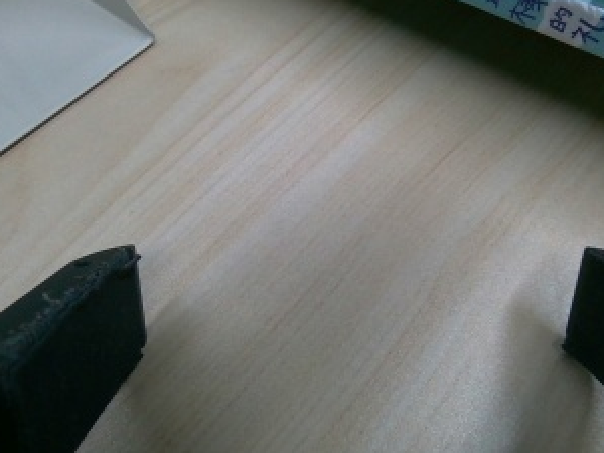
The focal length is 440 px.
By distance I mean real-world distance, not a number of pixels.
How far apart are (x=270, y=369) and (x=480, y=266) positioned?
54 millimetres

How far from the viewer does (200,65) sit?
5.37 inches

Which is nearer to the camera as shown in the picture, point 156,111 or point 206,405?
point 206,405

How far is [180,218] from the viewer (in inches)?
4.39

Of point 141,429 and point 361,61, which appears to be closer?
point 141,429

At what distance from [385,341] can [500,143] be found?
0.065 metres

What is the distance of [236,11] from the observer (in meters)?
0.148

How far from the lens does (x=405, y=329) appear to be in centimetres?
9.7

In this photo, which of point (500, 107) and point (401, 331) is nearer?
point (401, 331)

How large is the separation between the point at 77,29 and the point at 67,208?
0.067 meters

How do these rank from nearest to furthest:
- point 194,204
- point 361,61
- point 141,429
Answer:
point 141,429, point 194,204, point 361,61

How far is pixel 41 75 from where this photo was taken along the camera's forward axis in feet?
0.440

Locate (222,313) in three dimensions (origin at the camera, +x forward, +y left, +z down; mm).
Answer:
(100, 18, 20)

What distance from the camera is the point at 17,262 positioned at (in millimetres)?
107

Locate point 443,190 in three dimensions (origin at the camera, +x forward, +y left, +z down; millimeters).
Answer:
(113, -37, -9)

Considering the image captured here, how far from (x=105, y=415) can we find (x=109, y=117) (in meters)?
0.081

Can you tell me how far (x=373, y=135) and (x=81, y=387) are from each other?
9.2 centimetres

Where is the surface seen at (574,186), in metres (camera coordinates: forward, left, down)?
(0.112, -0.072, -0.011)

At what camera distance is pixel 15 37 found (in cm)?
14.2

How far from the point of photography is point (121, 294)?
7.5cm

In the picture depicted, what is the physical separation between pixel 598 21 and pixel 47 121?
0.467ft

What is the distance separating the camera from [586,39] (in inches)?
3.77

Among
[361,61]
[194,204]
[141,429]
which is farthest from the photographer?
[361,61]
